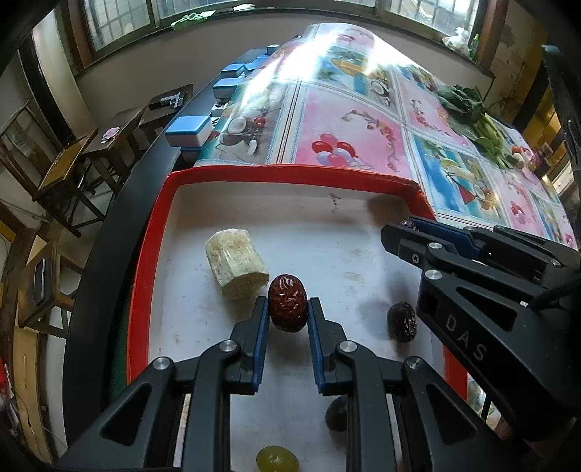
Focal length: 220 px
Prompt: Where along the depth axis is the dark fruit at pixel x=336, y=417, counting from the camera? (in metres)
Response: 0.092 metres or so.

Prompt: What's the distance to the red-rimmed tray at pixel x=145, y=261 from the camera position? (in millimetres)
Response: Its depth is about 121 millimetres.

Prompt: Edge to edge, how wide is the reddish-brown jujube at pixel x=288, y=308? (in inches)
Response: 0.8 inches wide.

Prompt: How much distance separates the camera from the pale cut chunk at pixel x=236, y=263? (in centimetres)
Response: Roughly 12.0 centimetres.

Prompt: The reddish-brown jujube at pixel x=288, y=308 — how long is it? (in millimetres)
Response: It measures roughly 32 millimetres.

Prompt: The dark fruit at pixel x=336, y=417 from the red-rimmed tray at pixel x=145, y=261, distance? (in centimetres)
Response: ~14.5 centimetres

